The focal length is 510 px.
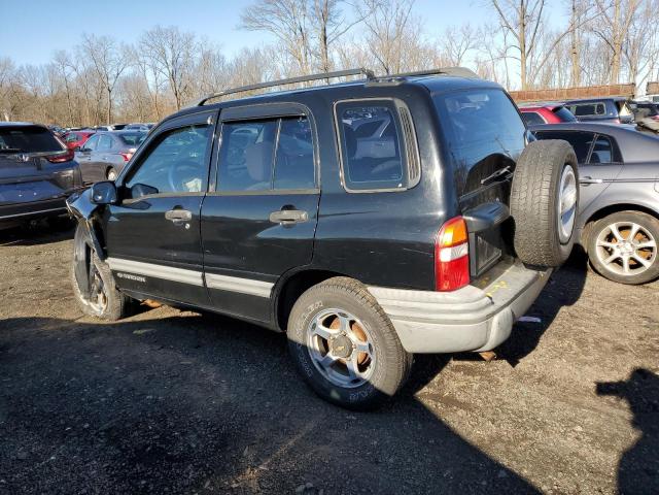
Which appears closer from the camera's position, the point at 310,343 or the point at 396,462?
the point at 396,462

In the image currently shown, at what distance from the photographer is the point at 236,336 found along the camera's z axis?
4191mm

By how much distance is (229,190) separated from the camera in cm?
339

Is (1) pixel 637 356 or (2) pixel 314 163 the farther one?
(1) pixel 637 356

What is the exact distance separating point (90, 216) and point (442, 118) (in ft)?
10.2

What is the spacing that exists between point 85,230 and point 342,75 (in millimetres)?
2806

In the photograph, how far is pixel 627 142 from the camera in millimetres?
5051

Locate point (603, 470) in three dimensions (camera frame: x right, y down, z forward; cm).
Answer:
(132, 107, 246)

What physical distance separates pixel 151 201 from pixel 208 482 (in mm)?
2133

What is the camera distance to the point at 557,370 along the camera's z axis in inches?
134

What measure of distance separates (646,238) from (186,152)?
14.1 feet

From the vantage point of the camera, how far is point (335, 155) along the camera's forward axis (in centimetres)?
291

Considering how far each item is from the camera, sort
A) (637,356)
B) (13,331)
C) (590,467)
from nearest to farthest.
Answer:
1. (590,467)
2. (637,356)
3. (13,331)

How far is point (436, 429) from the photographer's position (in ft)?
9.30

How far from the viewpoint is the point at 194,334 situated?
4262 millimetres

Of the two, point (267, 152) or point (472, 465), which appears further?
point (267, 152)

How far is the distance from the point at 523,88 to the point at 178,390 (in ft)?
110

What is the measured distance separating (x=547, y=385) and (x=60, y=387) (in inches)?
126

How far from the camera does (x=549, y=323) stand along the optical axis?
414 centimetres

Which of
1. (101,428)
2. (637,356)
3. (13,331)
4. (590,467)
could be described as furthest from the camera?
(13,331)

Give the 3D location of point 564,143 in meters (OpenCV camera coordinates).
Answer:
(1.44, -0.63, 3.14)

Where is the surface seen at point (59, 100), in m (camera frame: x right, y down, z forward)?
(-30.68, -16.66, 58.12)

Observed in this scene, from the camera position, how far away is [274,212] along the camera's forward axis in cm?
308
